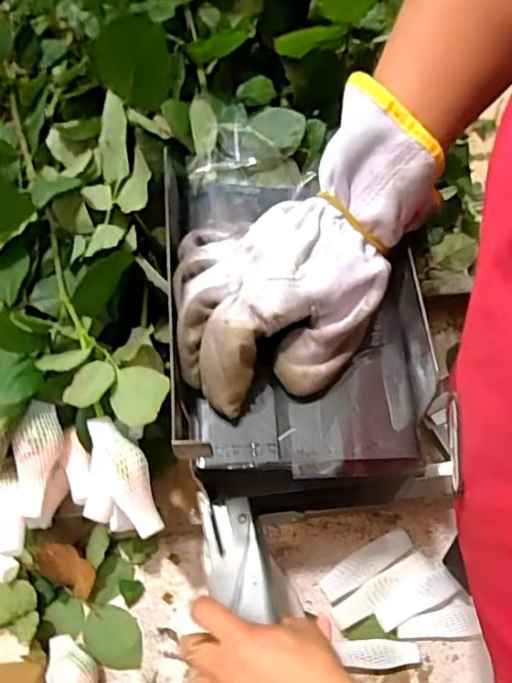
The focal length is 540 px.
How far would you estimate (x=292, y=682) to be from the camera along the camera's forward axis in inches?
10.77

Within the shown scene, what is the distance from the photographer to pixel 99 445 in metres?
0.366

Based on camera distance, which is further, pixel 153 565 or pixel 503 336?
pixel 153 565

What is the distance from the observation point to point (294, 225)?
0.344m

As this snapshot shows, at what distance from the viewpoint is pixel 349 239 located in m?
0.338

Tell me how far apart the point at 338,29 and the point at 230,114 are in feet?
0.341

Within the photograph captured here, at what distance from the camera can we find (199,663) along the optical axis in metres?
0.314

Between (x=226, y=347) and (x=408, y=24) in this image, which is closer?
(x=226, y=347)

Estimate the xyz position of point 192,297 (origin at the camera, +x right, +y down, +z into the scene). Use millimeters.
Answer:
(-34, -20, 322)

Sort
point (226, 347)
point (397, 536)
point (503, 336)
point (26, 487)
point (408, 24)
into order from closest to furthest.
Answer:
point (503, 336) → point (226, 347) → point (408, 24) → point (26, 487) → point (397, 536)

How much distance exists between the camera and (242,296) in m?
0.318

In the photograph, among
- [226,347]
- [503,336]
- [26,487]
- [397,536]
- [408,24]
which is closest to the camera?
[503,336]

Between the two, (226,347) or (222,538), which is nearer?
(226,347)

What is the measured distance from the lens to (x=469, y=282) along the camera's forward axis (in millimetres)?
550

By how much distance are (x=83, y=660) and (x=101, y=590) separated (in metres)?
0.059

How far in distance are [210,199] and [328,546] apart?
28.7 cm

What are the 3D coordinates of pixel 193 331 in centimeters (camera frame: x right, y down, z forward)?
(-3.5, -0.1, 32.3)

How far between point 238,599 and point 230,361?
164mm

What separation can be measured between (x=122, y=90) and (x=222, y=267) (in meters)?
0.171

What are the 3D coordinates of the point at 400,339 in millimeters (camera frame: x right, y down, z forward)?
(98, 2, 363)

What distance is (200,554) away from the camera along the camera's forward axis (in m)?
0.445

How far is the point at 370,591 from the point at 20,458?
0.283 m

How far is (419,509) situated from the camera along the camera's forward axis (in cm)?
44.6
